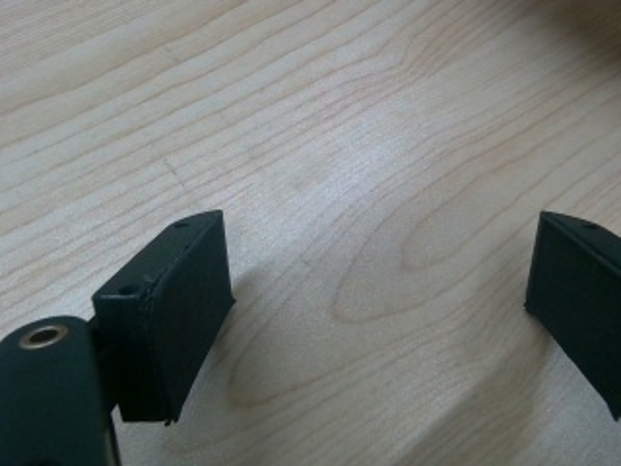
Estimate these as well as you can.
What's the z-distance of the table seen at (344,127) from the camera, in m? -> 0.132 m.
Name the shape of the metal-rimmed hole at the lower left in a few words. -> Round
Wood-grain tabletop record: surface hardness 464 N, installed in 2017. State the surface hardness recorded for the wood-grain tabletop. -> 464 N
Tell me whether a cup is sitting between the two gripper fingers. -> No, there is no cup.
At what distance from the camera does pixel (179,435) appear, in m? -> 0.102 m.
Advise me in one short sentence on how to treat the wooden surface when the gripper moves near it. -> Keep the fingertips from scraping it so the surface doesn't get scratched.
